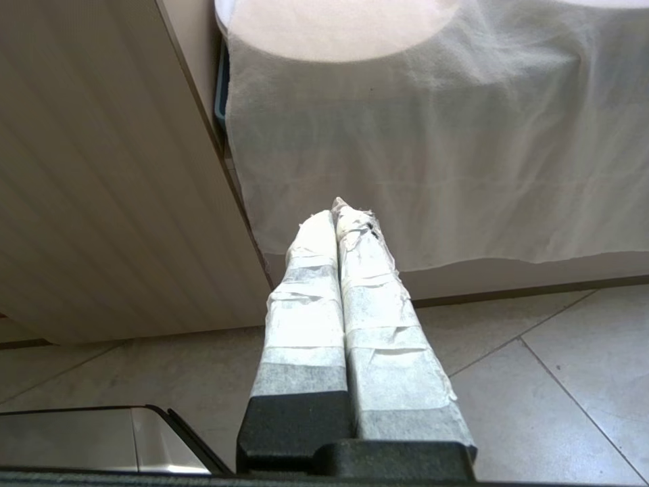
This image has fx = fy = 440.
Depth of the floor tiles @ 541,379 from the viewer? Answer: about 0.672 m
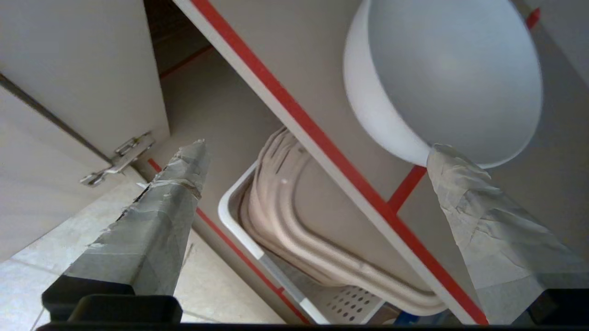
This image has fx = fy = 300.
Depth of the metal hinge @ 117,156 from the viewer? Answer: about 0.434 m
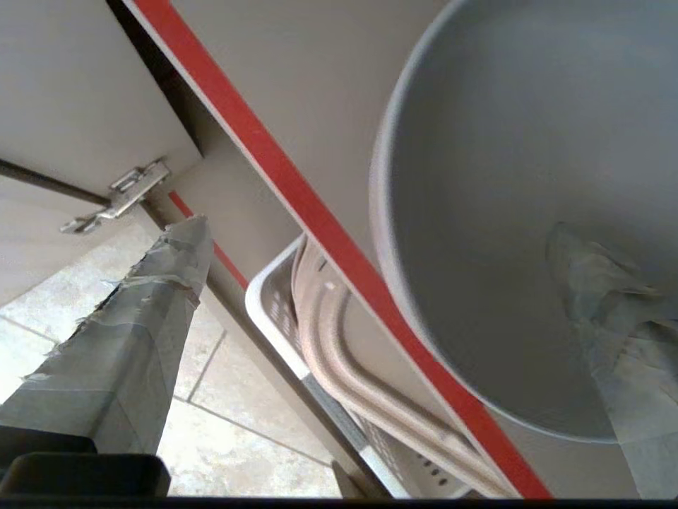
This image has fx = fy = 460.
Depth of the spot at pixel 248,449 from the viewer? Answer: about 0.640 m
